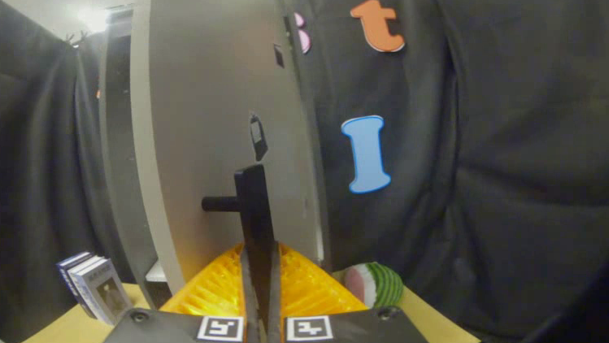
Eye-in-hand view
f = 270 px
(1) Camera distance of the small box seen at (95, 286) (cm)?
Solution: 50.6
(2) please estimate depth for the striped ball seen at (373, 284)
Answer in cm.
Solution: 65.4
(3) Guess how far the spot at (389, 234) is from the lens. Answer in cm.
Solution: 95.1
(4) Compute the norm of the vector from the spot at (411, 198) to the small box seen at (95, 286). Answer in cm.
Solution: 107.2
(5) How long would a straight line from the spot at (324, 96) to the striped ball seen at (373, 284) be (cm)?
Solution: 68.8
